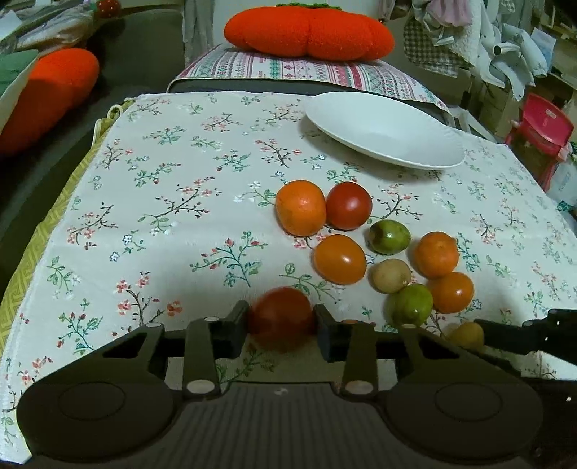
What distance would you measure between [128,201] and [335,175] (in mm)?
208

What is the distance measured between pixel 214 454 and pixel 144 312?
0.468 feet

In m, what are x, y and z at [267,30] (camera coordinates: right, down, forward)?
(-0.025, -0.387, 0.366)

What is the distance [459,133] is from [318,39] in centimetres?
33.0

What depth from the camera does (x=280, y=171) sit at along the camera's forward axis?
266 mm

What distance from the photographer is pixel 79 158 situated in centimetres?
26.9

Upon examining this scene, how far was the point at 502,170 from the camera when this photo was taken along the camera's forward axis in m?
0.352

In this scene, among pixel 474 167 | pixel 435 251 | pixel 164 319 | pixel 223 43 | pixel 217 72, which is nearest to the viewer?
pixel 164 319

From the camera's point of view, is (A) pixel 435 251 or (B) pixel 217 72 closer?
(A) pixel 435 251

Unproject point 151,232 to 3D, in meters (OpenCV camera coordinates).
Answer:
(-0.105, -0.012, 0.202)

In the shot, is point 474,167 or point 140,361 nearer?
point 140,361

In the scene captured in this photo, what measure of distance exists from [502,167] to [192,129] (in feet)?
1.749

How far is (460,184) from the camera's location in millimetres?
292

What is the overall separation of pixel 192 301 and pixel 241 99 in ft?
1.106

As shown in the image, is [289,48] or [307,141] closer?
[307,141]

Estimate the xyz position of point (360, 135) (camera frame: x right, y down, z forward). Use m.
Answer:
(0.107, -0.149, 0.328)

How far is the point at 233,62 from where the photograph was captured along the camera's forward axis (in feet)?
1.320

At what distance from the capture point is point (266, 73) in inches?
15.55

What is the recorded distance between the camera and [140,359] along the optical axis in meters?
0.067

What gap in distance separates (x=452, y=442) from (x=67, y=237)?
0.917 ft

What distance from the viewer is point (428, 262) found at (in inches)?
7.18

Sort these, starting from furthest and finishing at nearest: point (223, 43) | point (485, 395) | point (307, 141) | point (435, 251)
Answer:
point (223, 43) → point (307, 141) → point (435, 251) → point (485, 395)

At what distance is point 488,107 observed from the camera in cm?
141.0
